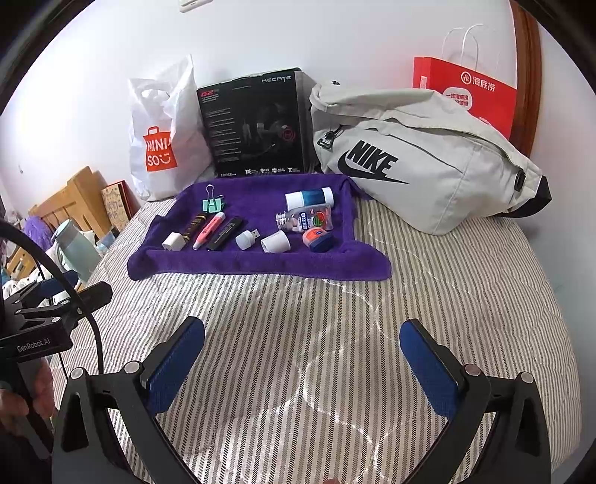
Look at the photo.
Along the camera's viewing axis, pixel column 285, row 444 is 6.1 inches out.
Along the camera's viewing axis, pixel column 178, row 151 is 15.6 inches out.
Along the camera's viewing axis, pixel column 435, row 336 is 8.5 inches out.
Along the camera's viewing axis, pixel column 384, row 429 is 6.1 inches out.
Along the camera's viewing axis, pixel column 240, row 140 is 17.1 inches out.
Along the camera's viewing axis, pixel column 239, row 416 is 6.9 inches out.
